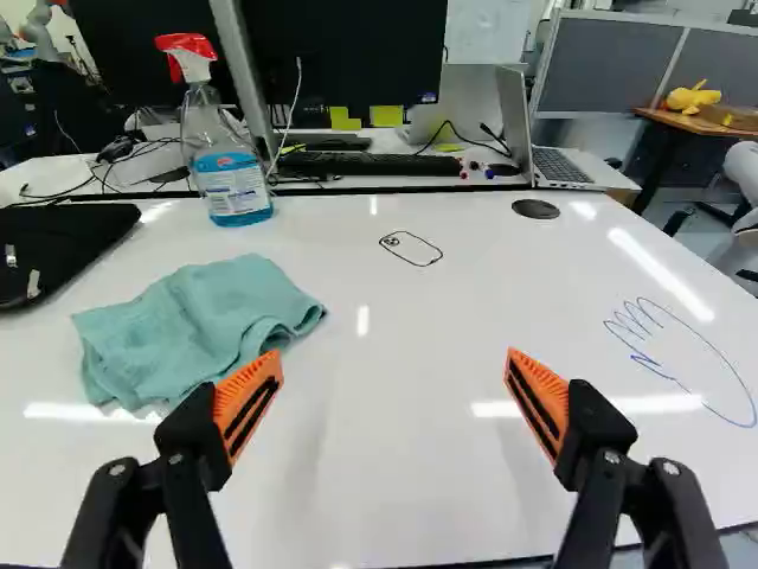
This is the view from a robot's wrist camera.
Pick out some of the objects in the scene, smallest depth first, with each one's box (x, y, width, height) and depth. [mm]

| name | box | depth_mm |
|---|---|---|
| teal cloth | [72, 255, 254, 155] | 284 |
| spray bottle | [155, 33, 117, 193] | 446 |
| black computer monitor | [69, 0, 169, 107] | 497 |
| black computer mouse | [512, 199, 48, 20] | 559 |
| black computer monitor | [240, 0, 208, 109] | 575 |
| black keyboard | [280, 152, 182, 25] | 662 |
| silver laptop | [496, 68, 113, 123] | 685 |
| yellow sticky note | [329, 107, 33, 23] | 689 |
| yellow sticky note | [371, 106, 33, 21] | 706 |
| black computer mouse | [487, 164, 34, 13] | 708 |
| black keyboard | [533, 147, 60, 36] | 713 |
| yellow plush toy | [666, 79, 55, 36] | 1995 |

